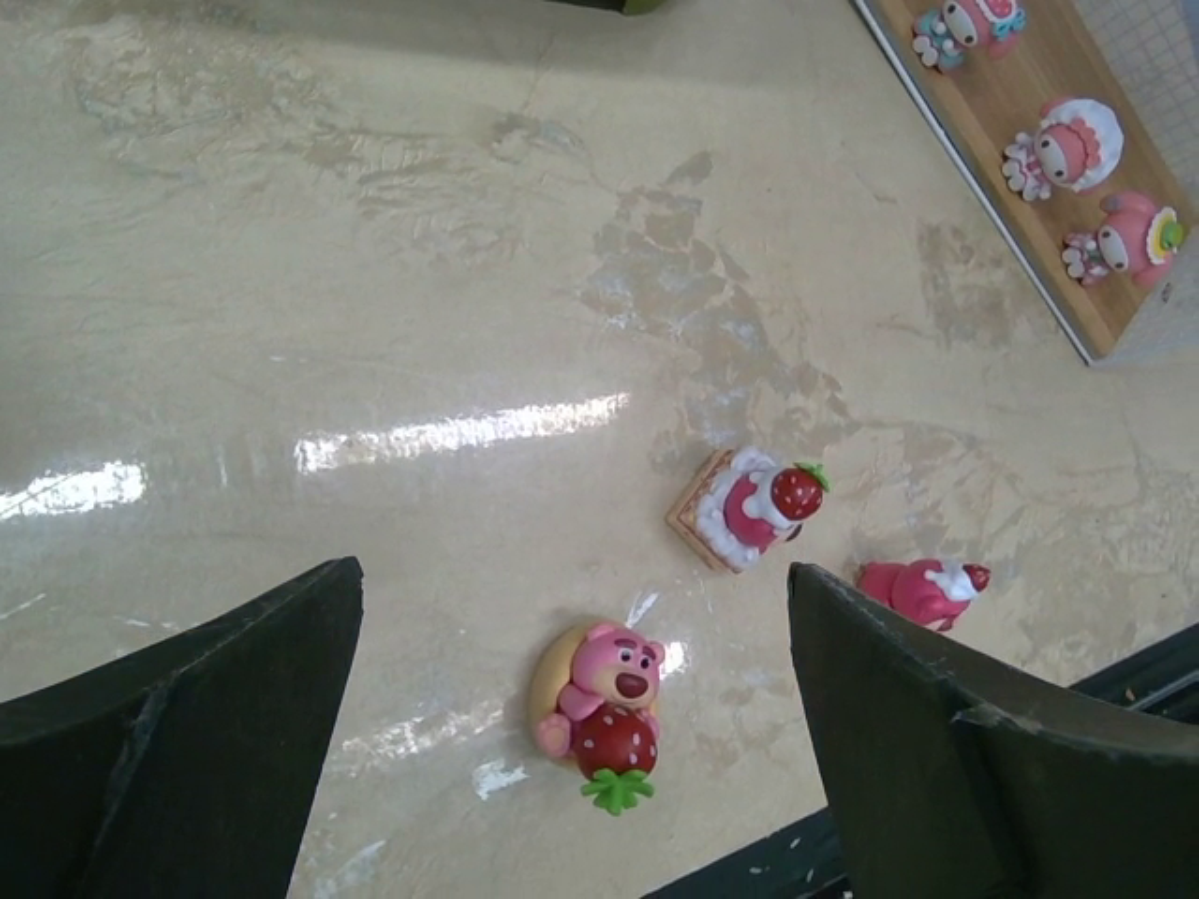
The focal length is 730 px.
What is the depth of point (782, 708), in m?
0.355
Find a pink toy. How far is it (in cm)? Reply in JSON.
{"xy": [1138, 238], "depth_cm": 43.2}
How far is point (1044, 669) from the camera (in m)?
0.436
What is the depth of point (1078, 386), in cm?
48.7
